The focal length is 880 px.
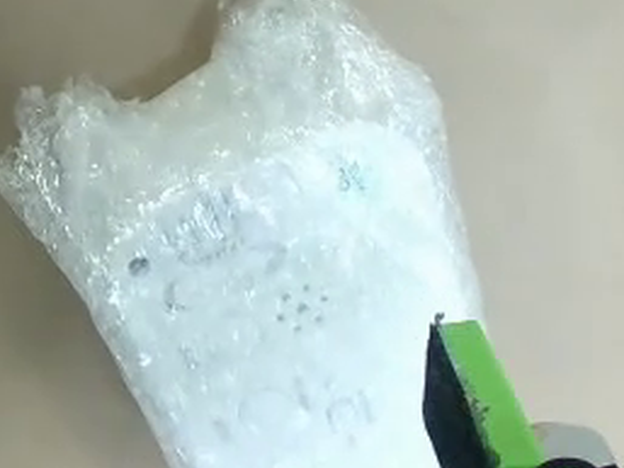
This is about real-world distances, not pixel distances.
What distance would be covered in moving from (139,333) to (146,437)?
0.091 meters

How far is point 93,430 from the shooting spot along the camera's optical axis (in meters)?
0.246

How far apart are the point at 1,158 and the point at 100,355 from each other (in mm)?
67

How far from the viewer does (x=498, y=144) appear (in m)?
0.244

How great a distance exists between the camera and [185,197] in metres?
0.163

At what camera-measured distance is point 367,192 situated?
0.174m

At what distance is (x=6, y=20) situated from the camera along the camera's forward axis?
0.618 ft

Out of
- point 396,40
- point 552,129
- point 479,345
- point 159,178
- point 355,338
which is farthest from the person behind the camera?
point 552,129

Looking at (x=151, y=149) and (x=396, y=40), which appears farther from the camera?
(x=396, y=40)

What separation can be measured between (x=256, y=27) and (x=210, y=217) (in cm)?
3.9

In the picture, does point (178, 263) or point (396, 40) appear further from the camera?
point (396, 40)

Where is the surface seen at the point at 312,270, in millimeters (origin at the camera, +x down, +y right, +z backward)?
(7, 0, -178)

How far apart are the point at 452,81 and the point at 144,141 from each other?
98 mm

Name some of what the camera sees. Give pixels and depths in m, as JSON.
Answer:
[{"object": "wrapped clock", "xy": [268, 277], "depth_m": 0.176}]

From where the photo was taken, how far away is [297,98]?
167 mm

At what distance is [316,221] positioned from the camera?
174 mm

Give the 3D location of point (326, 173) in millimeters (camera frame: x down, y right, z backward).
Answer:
(-12, 3, -170)

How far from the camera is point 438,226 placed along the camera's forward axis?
0.605ft
